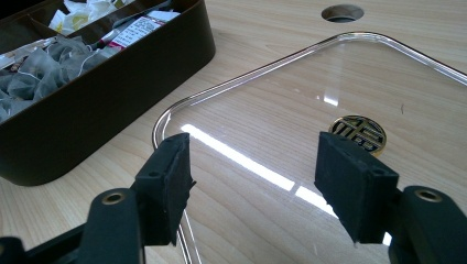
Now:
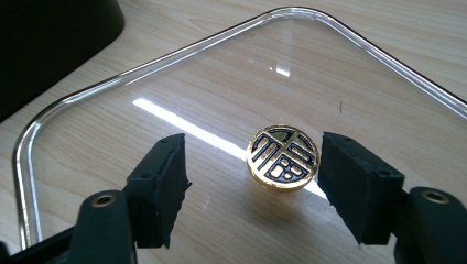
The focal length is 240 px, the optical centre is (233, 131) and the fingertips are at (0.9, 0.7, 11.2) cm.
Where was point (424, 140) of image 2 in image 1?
out of view
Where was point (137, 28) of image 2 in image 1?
[225, 53]
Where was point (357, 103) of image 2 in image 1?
[418, 106]
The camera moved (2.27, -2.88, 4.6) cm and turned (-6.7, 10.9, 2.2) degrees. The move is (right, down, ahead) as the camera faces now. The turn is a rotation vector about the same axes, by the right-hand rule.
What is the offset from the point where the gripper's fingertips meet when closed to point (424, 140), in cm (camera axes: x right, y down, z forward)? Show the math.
Match in image 1: out of view, so can't triangulate
Depth by eye ≈ 14.4 cm
Right of the camera = (x − centre x) × depth / focal length = (424 − 233) × 14.4 / 240 = 11.5 cm
Down from the camera = (y − centre y) × depth / focal length = (140 − 131) × 14.4 / 240 = 0.5 cm
Offset = (right, down, depth) − fingertips = (11.5, 0.5, 14.4) − (0.9, 0.7, 11.2) = (10.6, -0.2, 3.2) cm
Would closing now pinch that exact spot? no
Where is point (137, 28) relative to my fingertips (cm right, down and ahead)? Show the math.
Match in image 1: (225, 53)
Lens distortion: small
Without the rotation = (225, 53) rotated by (6.7, -10.9, -2.2) degrees = (173, 19)
Parallax in x = 173 − 137 = 36 px
Pixels from centre = 173 − 233 = -60 px
Depth = (focal length × move right − pixels from centre × move ahead) / parallax = (240 × 2.27 − (-60) × 4.6) / 36 = (544.8 − (-276)) / 36 = 820.8 / 36 = 22.8 cm
Right of the camera ≈ -9.2 cm
Down from the camera ≈ -10.0 cm
Offset = (right, down, depth) − fingertips = (-9.2, -10.0, 22.8) − (0.9, 0.7, 11.2) = (-10.1, -10.7, 11.6) cm
Would closing now pinch that exact spot? no
